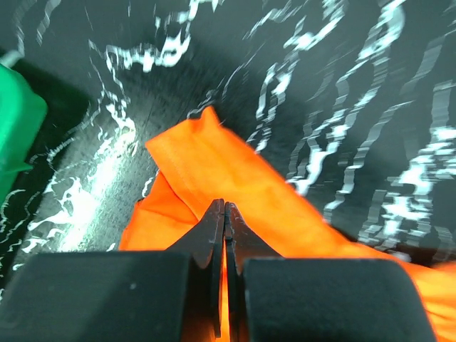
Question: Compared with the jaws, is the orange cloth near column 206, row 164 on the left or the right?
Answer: left

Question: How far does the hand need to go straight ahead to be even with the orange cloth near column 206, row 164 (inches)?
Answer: 2.6

